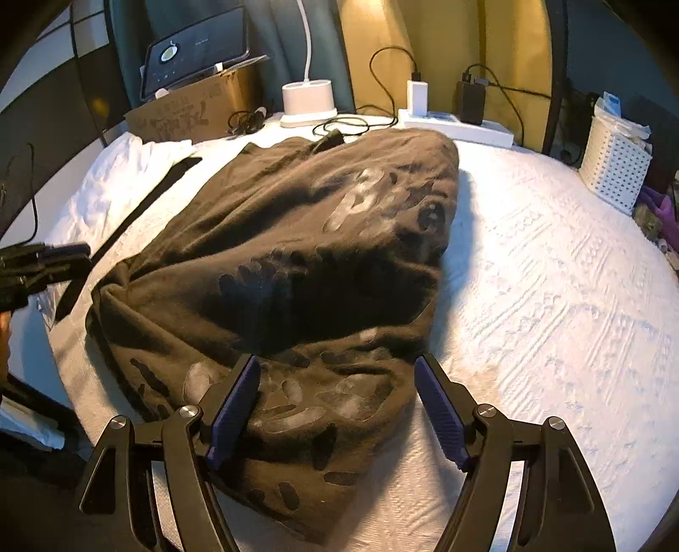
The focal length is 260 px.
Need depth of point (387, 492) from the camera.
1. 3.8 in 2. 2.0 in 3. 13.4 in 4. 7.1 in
1
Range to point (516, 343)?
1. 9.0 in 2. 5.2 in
2
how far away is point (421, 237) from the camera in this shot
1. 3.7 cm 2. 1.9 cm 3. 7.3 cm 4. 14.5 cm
4
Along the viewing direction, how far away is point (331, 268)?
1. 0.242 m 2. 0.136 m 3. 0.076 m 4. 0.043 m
2
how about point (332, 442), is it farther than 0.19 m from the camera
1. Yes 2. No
2
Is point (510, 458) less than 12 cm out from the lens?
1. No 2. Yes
2
